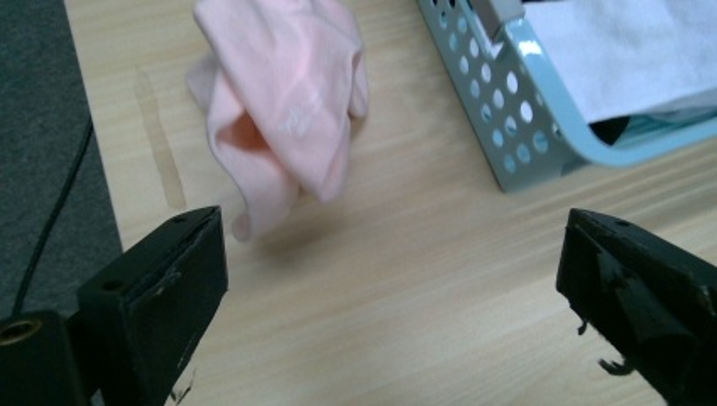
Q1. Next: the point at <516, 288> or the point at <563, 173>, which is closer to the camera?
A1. the point at <563, 173>

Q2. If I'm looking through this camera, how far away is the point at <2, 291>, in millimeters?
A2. 762 millimetres

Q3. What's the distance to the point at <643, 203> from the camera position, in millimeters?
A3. 218 millimetres

